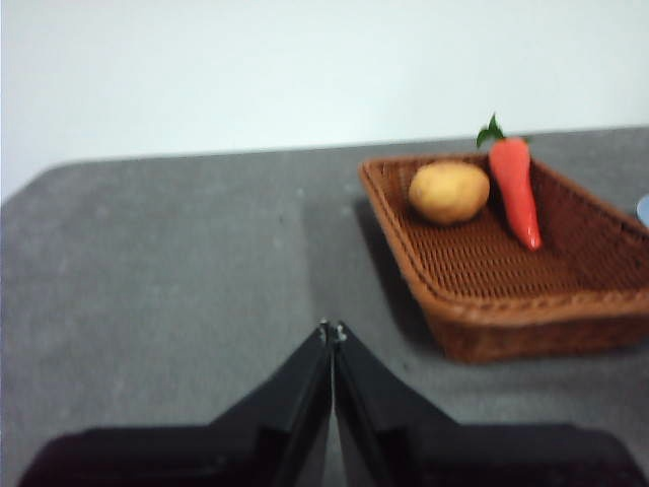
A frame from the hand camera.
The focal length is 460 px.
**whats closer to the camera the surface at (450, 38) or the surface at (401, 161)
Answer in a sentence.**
The surface at (401, 161) is closest.

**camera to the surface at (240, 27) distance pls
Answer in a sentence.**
It's 66.4 cm away.

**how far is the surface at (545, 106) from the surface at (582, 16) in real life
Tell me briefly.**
roughly 14.1 cm

